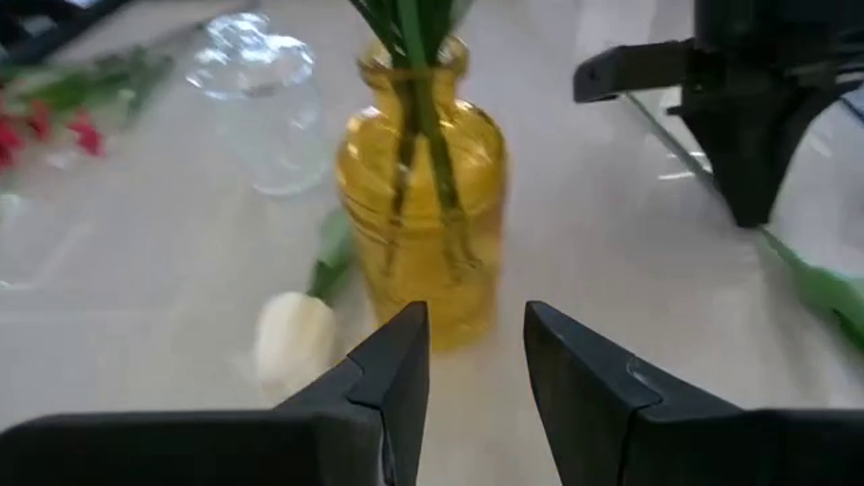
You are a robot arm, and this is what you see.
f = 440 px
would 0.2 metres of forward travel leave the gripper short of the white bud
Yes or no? no
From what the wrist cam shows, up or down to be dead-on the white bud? down
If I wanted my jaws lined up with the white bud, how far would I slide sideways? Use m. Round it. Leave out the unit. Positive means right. -0.07
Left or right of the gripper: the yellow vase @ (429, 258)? left
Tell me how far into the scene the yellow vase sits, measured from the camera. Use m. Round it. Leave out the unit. 0.17
